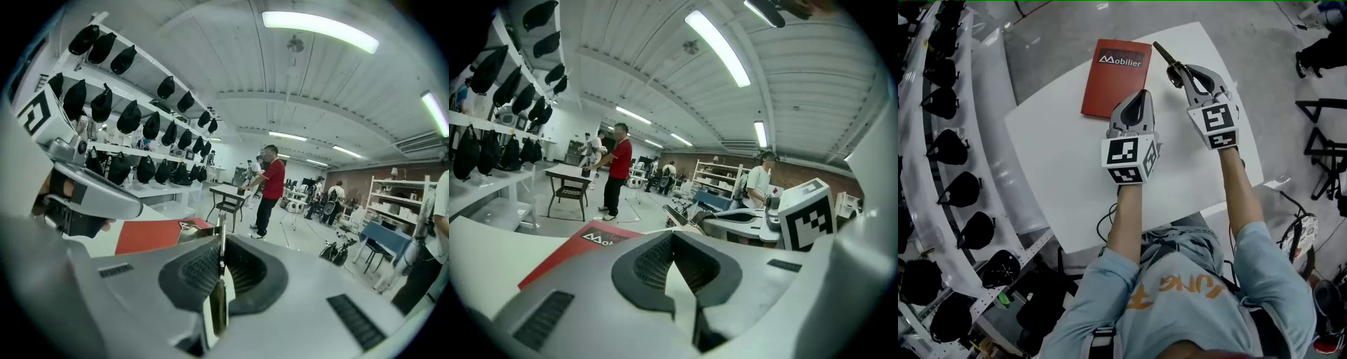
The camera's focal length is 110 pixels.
[INFO] point [723, 149] depth (from camera): 15 feet
[INFO] point [665, 85] z-depth: 6 feet
[INFO] distance camera to point [695, 135]: 15 feet
[INFO] point [737, 147] range from camera: 12 feet
[INFO] estimated 3D distance, point [695, 135] to point [737, 147]: 6 feet
[INFO] point [681, 249] distance from point [723, 149]: 17 feet
[INFO] spatial distance point [698, 132] to point [665, 85]: 8 feet
